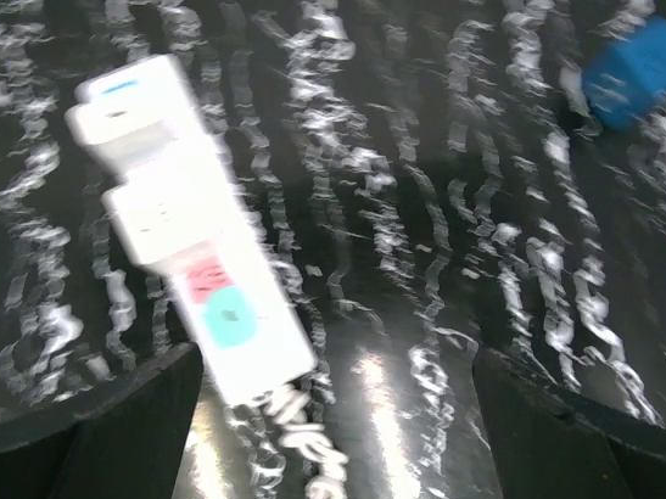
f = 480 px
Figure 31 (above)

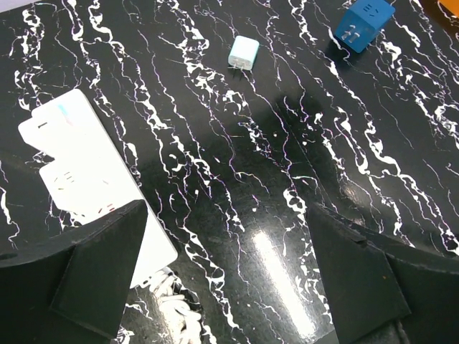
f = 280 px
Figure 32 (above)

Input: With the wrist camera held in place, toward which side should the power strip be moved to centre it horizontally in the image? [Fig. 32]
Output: right
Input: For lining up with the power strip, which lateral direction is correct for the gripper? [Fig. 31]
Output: left
